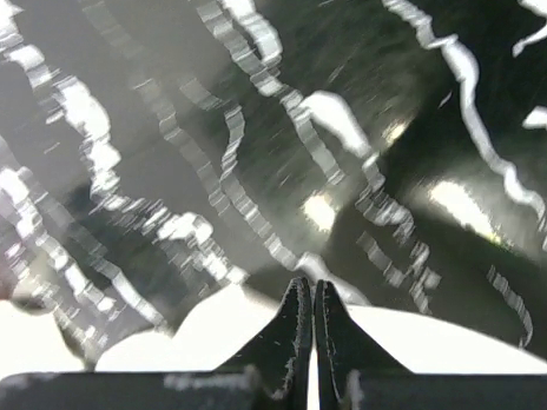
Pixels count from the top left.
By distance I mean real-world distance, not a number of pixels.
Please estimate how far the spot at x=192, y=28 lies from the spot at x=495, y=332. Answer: Close to 15.6 centimetres.
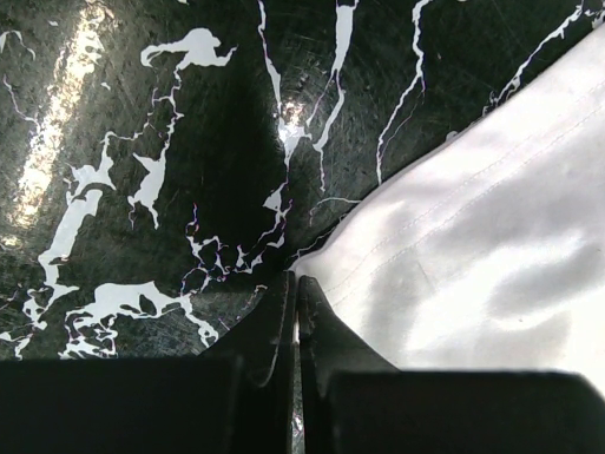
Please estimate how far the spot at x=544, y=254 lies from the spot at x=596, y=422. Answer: Close to 13.4 centimetres.
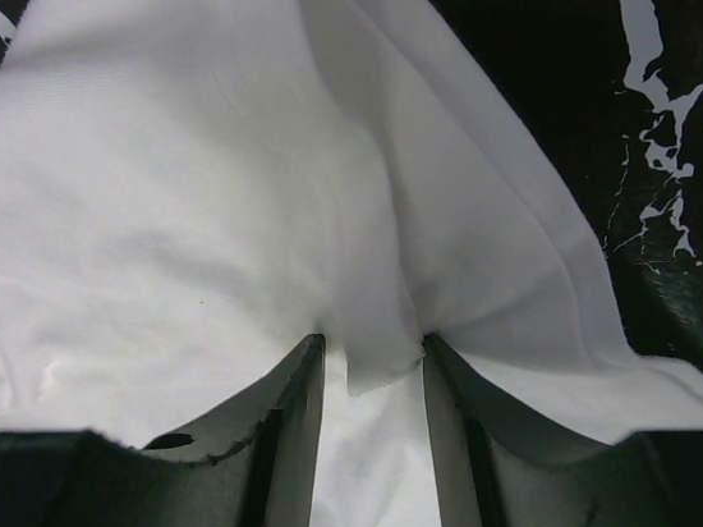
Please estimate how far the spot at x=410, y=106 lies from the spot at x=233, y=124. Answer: Close to 4.3 centimetres.
